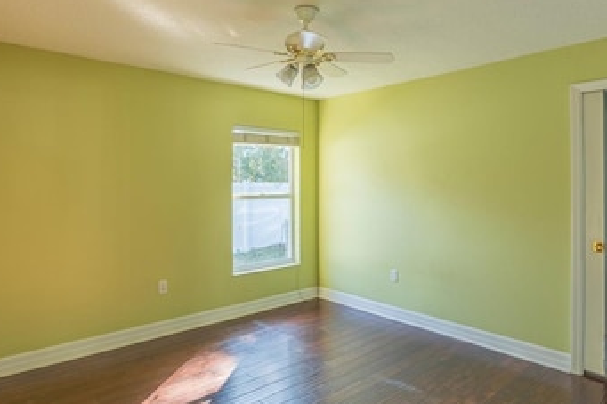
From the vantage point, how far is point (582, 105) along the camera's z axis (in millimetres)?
3069

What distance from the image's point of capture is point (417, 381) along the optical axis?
10.1ft

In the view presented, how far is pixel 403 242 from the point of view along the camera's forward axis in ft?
14.3

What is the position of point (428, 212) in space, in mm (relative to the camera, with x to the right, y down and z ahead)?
(1227, 92, 4100)

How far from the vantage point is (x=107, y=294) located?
371 cm

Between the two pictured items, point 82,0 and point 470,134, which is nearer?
point 82,0

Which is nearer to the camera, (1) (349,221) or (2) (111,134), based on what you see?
(2) (111,134)

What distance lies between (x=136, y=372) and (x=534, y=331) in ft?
10.2

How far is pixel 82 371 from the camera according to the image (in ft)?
10.8

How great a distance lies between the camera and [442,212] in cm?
398

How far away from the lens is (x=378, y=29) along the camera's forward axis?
9.11 feet

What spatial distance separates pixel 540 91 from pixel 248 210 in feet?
10.0

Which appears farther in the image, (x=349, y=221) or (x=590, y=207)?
(x=349, y=221)

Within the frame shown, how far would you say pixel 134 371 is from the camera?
328 centimetres

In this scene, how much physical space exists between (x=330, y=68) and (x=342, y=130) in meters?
2.10

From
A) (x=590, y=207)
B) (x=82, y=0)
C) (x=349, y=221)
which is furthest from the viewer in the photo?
(x=349, y=221)

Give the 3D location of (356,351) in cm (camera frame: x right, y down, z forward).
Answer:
(46, 126, 362)

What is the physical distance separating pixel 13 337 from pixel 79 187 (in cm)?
120

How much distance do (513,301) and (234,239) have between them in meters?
2.75

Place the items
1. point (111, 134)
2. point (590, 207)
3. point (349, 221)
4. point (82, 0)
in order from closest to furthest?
point (82, 0) → point (590, 207) → point (111, 134) → point (349, 221)

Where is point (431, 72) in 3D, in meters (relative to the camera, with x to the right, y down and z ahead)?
(1.20, -1.22, 3.83)

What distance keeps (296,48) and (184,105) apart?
1950 mm

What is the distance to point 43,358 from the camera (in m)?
3.39
